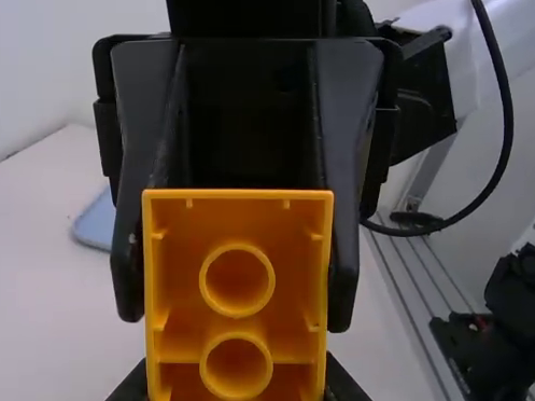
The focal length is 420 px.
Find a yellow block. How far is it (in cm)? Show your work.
Location: (238, 258)
Edges: (146, 334), (325, 334)
Span in the image = 325 - 146 = 179 px
Actual span ~ 3.2 cm
Depth = focal length * actual span / span in the image = 420 * 3.2 / 179 = 7.5 cm
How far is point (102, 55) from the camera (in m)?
0.134
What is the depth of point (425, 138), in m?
0.222
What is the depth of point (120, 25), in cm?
84.0
